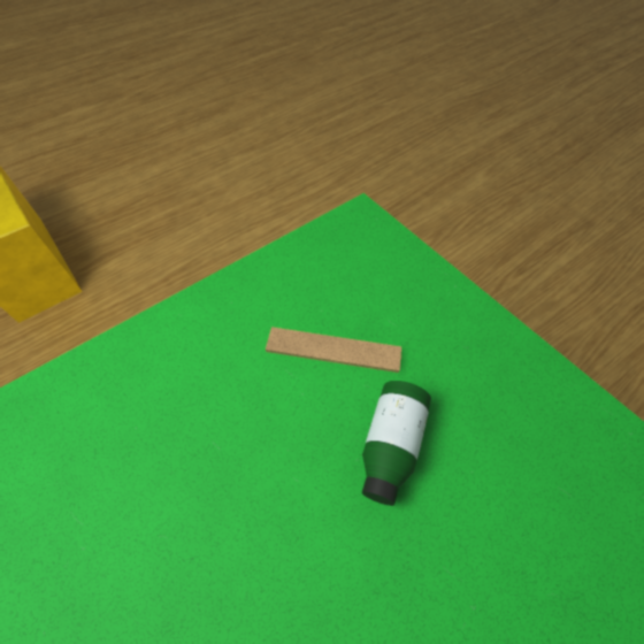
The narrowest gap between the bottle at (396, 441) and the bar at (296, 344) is 0.030m.
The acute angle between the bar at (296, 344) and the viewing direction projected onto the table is 81 deg.
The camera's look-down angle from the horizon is 57 deg.
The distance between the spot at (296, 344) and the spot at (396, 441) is 0.159m.
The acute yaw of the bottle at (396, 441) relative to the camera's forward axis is 20 deg.
